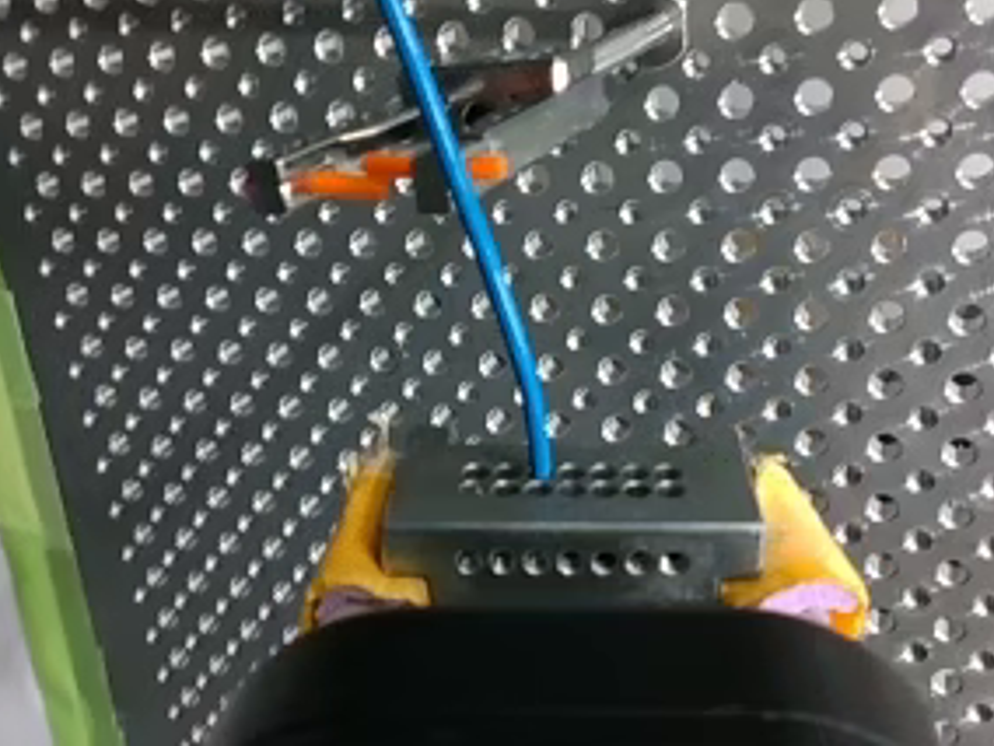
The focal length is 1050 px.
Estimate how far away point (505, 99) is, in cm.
16.7
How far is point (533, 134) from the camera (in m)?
0.16
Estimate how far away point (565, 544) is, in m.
0.11
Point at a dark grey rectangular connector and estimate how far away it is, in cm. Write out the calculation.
Location: (628, 534)
Edge pixels: (391, 516), (762, 529)
Size in the image = √((762 - 391)² + (529 - 516)²) = 371 px
True size ≈ 3.9 cm
Distance = focal length × true size / size in the image = 1050 × 3.9 / 371 = 11.0 cm
